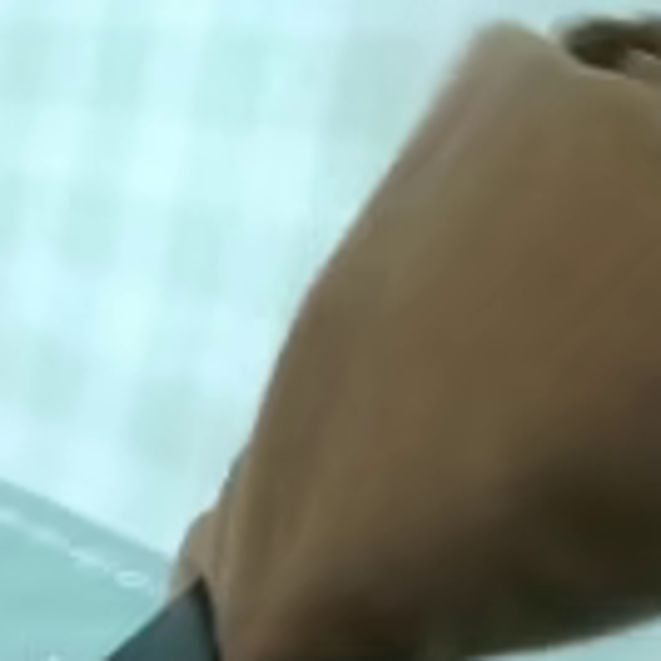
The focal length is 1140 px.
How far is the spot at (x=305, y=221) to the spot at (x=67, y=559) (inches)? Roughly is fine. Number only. 9
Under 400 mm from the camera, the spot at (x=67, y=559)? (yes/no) no
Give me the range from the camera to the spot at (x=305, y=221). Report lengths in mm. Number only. 501
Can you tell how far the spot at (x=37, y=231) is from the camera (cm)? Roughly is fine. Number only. 62
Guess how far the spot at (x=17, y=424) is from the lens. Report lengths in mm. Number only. 621
